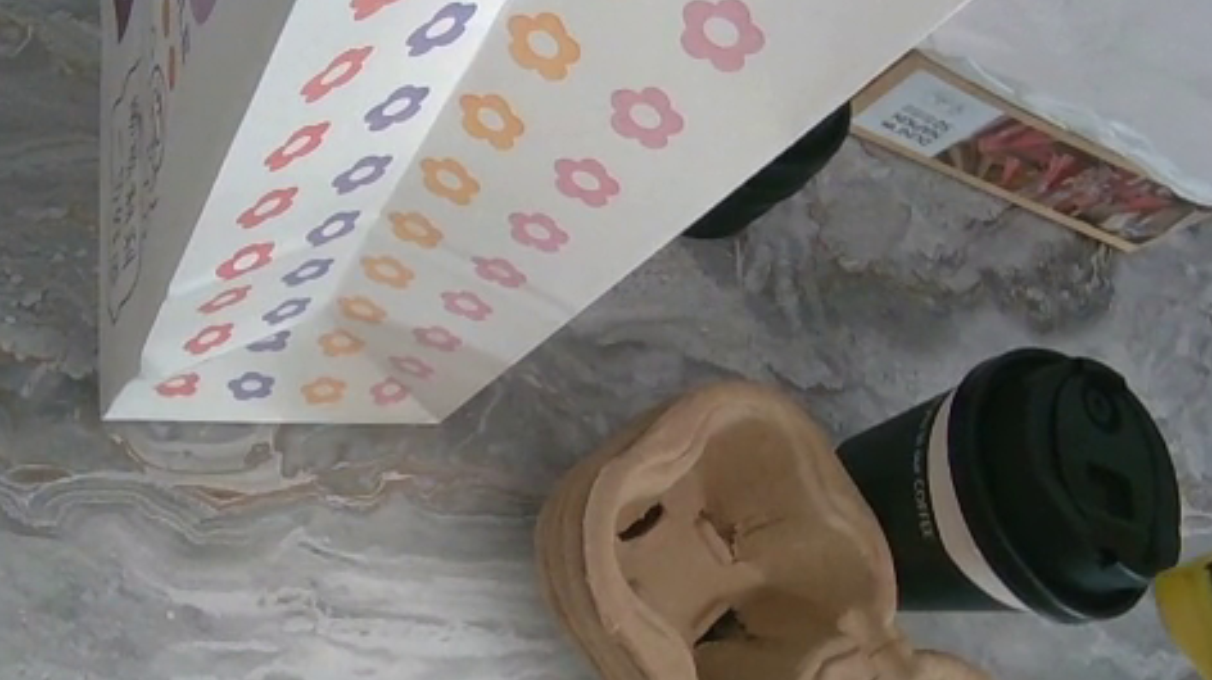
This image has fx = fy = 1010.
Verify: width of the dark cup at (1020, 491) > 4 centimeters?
Yes
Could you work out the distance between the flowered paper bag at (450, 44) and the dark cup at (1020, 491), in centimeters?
Best guess: 22.1 centimeters.
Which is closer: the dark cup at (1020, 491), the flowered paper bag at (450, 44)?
The nearer one is the flowered paper bag.
